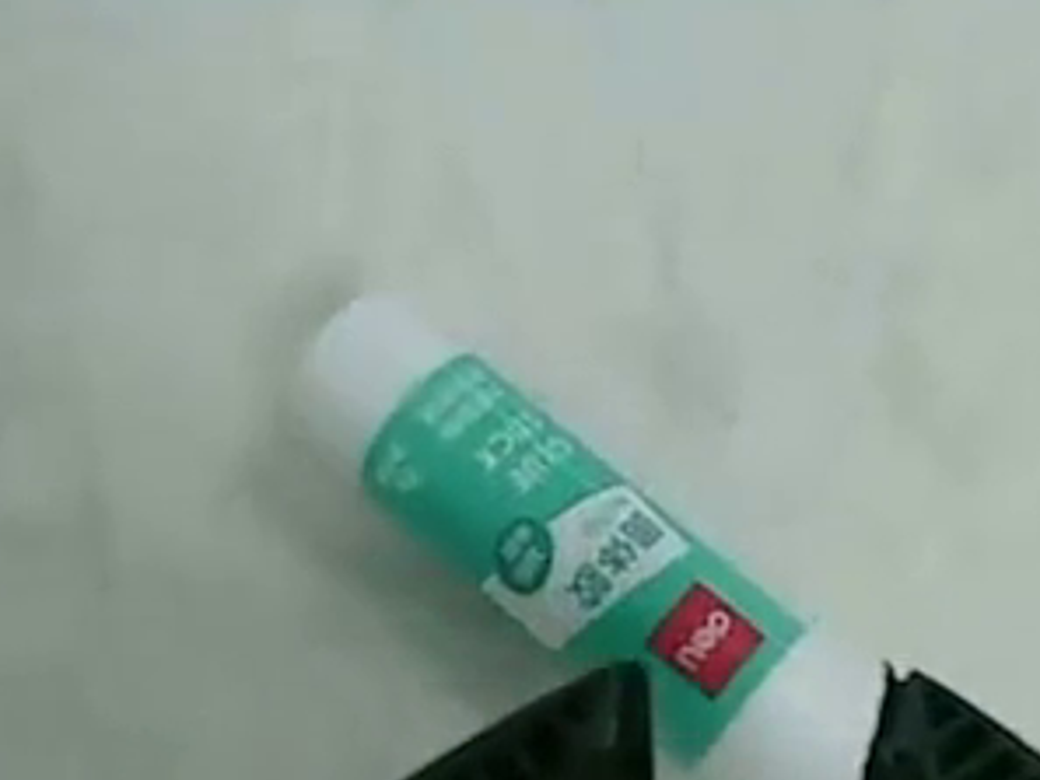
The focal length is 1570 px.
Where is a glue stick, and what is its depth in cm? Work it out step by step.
Pixel: (765, 704)
Opposite edges: (550, 645), (660, 501)
Span in the image = √((660 − 550)² + (645 − 501)²) = 181 px
Real span ≈ 1.9 cm
Depth = focal length × real span / span in the image = 1570 × 1.9 / 181 = 16.5 cm
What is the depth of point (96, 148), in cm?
19.6
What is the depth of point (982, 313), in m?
0.198
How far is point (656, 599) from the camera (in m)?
0.159
